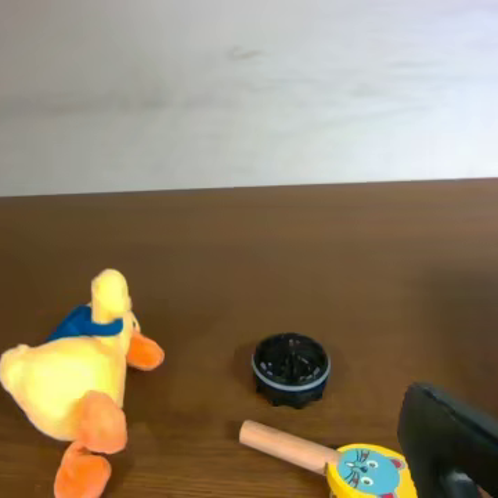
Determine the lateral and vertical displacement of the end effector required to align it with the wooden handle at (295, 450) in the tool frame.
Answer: right by 6.0 cm, down by 14.5 cm
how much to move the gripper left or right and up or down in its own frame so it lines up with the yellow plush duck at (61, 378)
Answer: left by 7.7 cm, down by 11.3 cm
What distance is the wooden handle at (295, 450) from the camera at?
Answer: 25.8 cm
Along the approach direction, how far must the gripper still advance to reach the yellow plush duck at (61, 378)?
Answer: 13.5 cm
